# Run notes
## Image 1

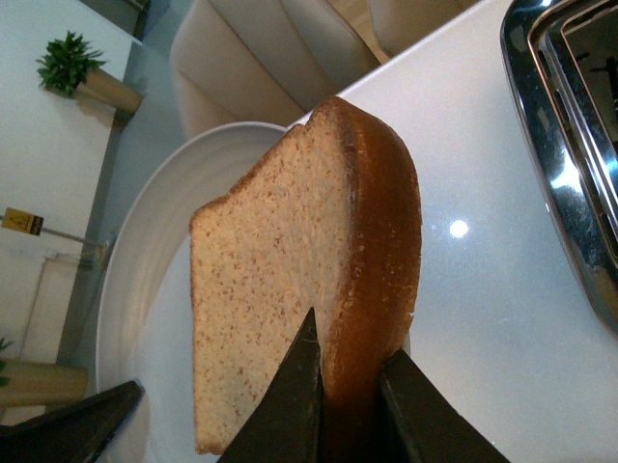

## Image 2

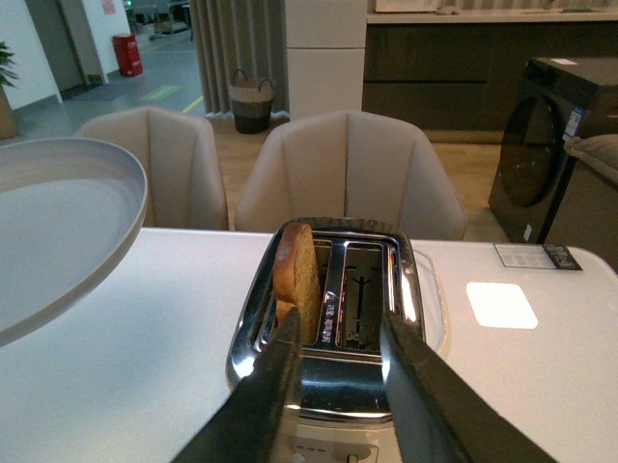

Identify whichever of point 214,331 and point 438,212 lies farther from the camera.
Point 438,212.
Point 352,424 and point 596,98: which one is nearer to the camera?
Point 352,424.
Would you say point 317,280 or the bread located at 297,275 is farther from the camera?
Point 317,280.
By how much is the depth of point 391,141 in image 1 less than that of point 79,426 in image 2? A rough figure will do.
35 cm.
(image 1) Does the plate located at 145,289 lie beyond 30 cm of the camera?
No.
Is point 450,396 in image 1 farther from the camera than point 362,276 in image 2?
No.
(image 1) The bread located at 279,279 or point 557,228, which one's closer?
The bread located at 279,279.
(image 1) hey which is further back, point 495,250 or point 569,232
Point 495,250.
